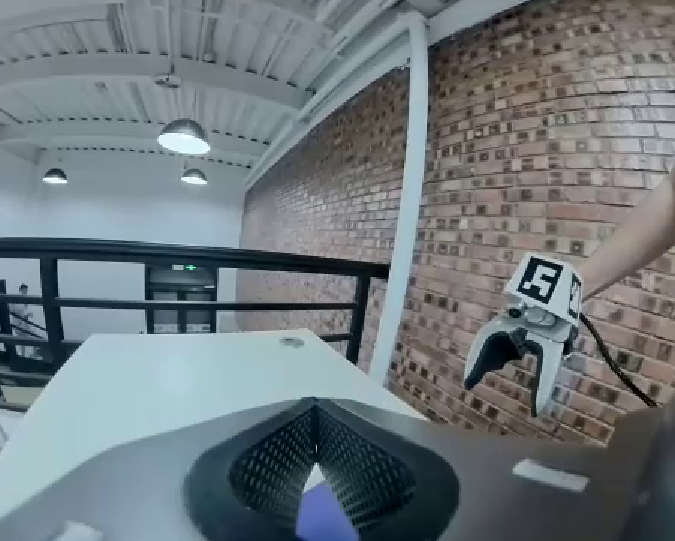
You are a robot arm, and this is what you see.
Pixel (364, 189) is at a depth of 158 cm.
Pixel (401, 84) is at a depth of 128 cm.
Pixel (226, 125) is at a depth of 336 cm.
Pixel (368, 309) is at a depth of 144 cm.
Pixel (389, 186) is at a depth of 137 cm.
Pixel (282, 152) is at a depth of 323 cm.
